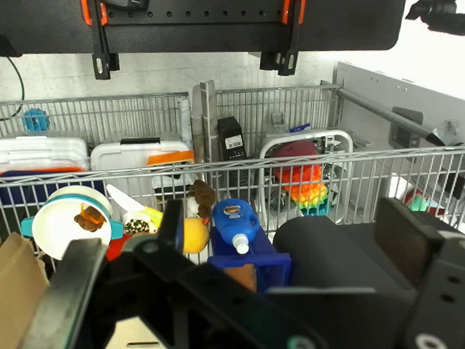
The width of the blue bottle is 6.9 centimeters.
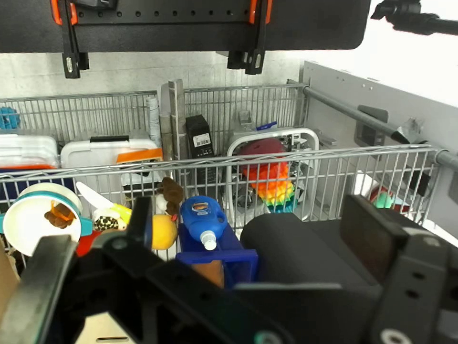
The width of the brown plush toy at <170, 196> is 4.3 centimeters.
